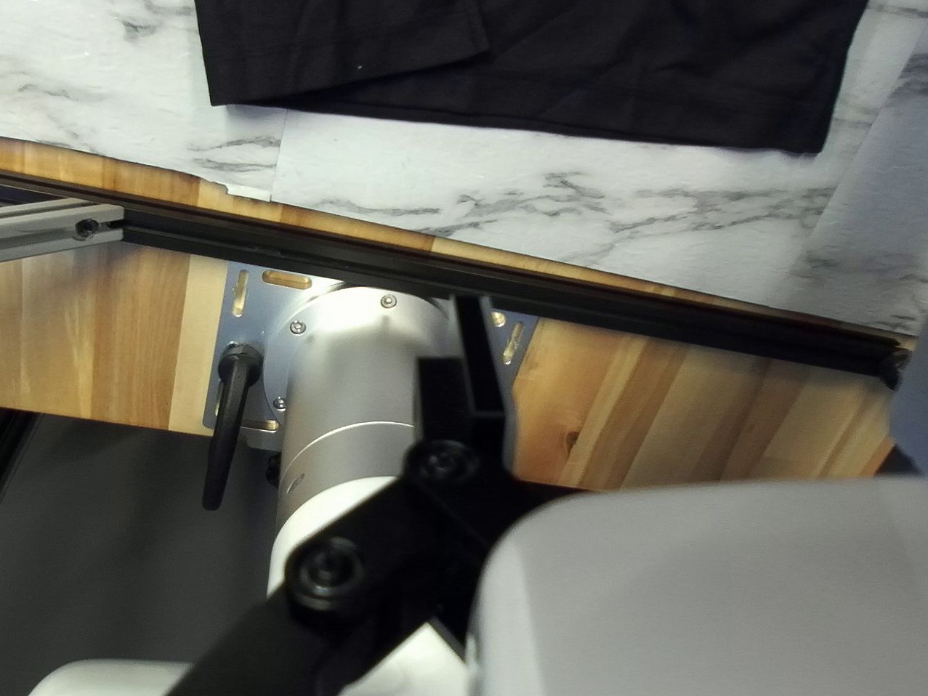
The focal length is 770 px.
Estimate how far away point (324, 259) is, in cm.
42.5
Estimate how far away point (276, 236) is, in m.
0.42
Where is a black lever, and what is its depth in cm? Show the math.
Location: (242, 362)
Endpoints: (226, 483), (242, 344)
Span in pixels = √((242 - 226)² + (483 - 344)²) = 140 px
Actual span ≈ 8.9 cm
Depth = focal length · actual span / span in pixels = 770 · 8.9 / 140 = 49.0 cm
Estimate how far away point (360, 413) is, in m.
0.35
